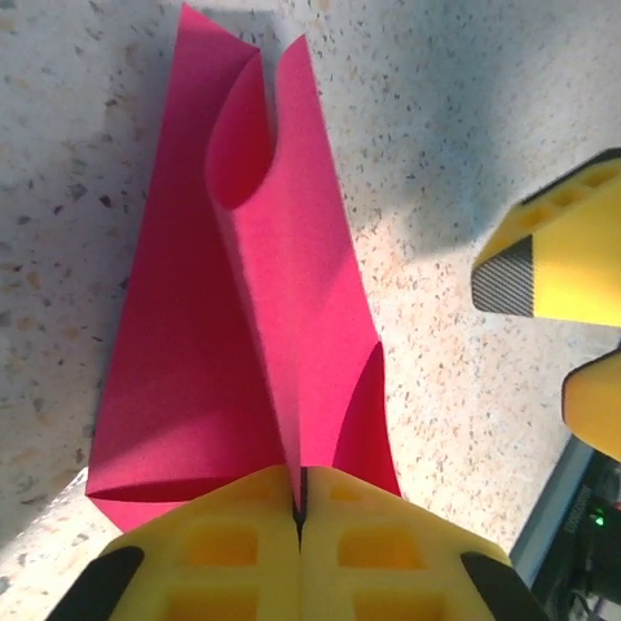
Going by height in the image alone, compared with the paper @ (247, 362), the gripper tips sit lower.
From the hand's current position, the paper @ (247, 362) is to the left.
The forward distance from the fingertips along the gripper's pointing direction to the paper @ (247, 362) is 3 centimeters.
